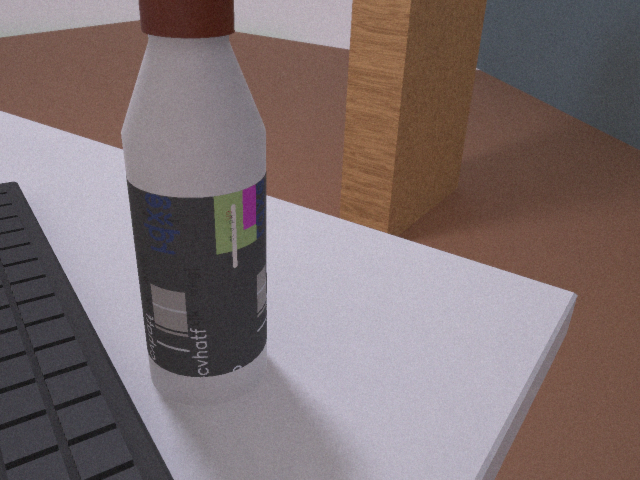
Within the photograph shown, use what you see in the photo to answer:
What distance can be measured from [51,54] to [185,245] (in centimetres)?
458.7

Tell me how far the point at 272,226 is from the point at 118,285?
0.107m

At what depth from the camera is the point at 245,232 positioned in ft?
0.696

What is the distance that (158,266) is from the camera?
211mm

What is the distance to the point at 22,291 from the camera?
0.905 ft

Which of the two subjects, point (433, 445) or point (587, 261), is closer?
point (433, 445)

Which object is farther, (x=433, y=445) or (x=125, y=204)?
(x=125, y=204)

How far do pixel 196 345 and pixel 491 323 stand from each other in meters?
0.150

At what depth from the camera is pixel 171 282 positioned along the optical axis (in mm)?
213

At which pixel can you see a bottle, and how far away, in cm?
(198, 205), 19.8 cm

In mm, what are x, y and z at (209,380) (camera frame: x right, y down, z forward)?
(-43, 55, 233)

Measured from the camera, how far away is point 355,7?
1.619 metres

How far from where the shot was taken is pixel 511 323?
29.7 cm

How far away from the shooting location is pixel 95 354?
24.3 centimetres

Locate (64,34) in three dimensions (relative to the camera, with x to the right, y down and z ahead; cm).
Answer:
(-210.3, -169.1, 490.7)

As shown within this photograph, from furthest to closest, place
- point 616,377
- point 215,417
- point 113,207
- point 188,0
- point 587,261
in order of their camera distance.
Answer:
point 587,261, point 616,377, point 113,207, point 215,417, point 188,0

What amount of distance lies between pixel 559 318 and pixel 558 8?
353.6 cm

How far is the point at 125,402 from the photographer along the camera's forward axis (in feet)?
0.721
